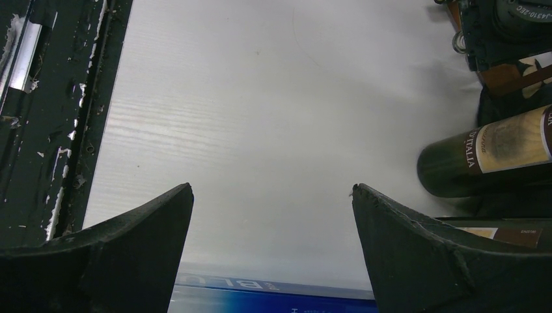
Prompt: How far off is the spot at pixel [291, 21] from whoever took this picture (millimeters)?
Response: 358 mm.

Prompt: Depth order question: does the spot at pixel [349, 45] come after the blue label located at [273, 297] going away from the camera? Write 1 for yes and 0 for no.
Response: 1

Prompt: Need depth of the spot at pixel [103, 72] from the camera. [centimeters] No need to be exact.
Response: 28 cm.

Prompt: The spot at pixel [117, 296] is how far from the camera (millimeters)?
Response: 78 mm.

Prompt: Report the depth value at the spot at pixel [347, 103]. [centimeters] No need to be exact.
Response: 36 cm.

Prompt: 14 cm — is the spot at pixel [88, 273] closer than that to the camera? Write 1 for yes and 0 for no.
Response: 1

